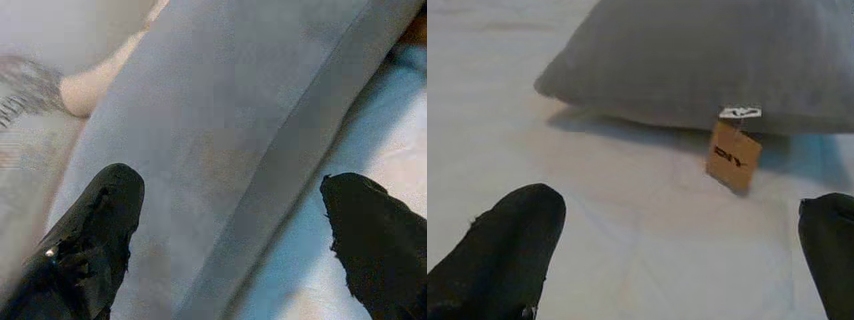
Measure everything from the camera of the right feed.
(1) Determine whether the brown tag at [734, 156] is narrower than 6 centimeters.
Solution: yes
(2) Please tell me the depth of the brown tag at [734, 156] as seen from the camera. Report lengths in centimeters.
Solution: Around 28.9 centimeters.
